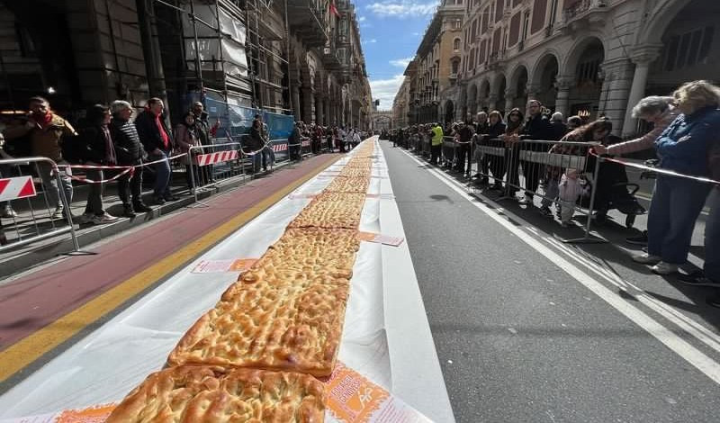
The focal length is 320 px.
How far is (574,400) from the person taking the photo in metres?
1.74

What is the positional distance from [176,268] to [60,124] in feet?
12.0

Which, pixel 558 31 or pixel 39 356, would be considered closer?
pixel 39 356

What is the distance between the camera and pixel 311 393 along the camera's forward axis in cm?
163

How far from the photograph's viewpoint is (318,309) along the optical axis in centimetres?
234

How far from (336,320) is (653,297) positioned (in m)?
2.83

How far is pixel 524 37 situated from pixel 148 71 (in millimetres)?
29558

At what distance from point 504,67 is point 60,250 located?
36.6 metres

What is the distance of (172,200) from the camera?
646 cm

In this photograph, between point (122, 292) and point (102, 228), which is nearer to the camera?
point (122, 292)

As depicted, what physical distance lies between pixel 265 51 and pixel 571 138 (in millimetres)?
15367

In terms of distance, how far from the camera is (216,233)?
4.61 meters

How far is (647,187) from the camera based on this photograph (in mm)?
8453

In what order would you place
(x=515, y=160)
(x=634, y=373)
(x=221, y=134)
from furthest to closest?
(x=221, y=134) → (x=515, y=160) → (x=634, y=373)

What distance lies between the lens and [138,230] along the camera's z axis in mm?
4883

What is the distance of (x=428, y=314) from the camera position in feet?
8.38

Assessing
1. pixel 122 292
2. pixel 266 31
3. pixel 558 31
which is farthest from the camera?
pixel 558 31

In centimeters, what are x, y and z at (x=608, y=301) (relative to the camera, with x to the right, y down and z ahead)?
(213, 77, 276)

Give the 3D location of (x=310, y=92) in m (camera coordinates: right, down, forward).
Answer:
(-4.41, -10.53, 28.44)

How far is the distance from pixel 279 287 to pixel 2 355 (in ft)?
5.92

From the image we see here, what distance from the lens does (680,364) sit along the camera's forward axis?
200 centimetres

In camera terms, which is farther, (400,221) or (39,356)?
(400,221)

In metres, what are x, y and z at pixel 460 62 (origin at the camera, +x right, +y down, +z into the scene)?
(16.03, -23.79, 51.44)
